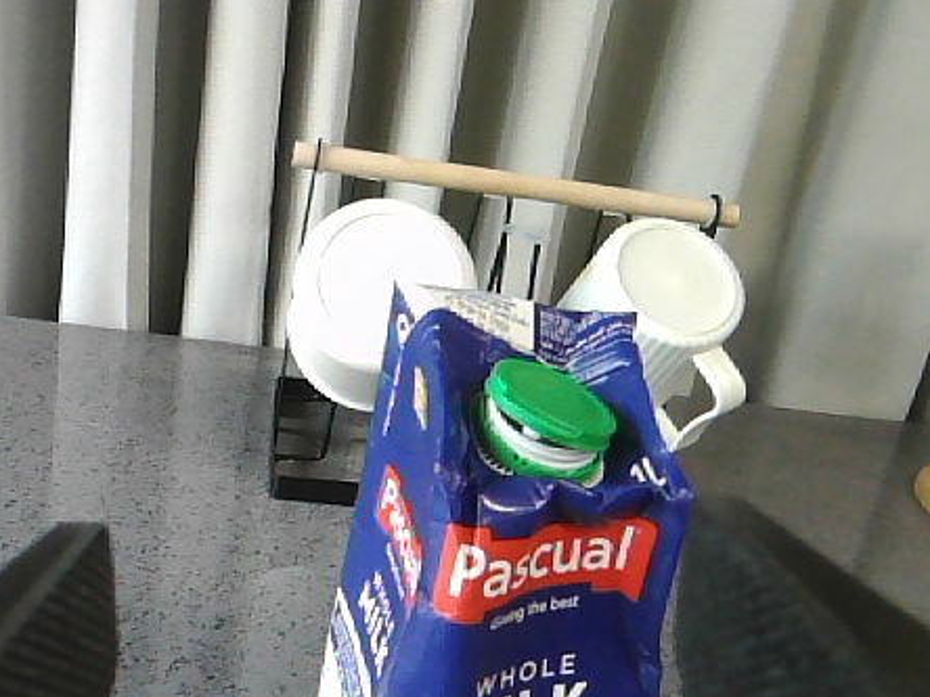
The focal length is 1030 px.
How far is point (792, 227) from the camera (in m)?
0.76
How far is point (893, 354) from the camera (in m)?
0.76
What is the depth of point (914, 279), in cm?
73.6
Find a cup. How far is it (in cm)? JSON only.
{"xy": [656, 271], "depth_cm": 50.1}
